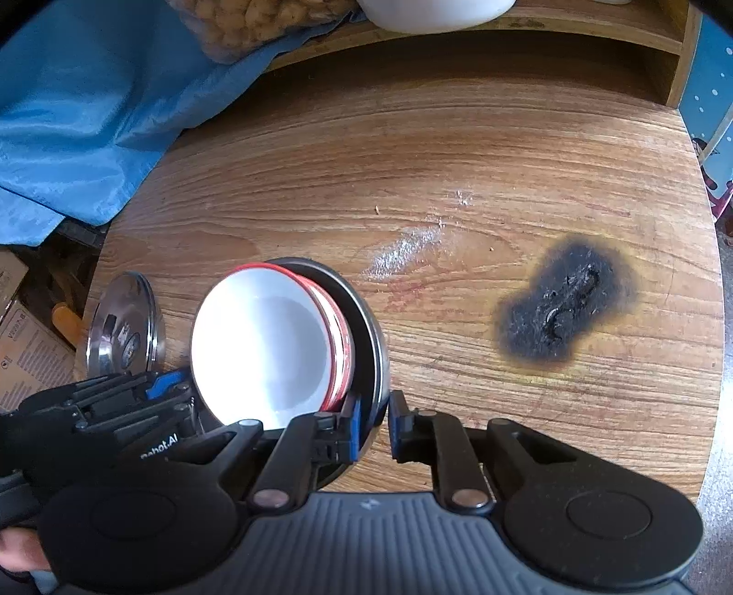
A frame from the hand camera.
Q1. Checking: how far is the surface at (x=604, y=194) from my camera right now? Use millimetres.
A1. 164 mm

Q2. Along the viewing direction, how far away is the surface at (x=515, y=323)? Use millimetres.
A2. 172 mm

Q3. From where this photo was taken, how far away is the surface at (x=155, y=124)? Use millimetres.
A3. 307 mm

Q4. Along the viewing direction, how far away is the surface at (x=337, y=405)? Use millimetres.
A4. 129 mm

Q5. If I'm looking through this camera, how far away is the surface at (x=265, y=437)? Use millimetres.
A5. 87 mm

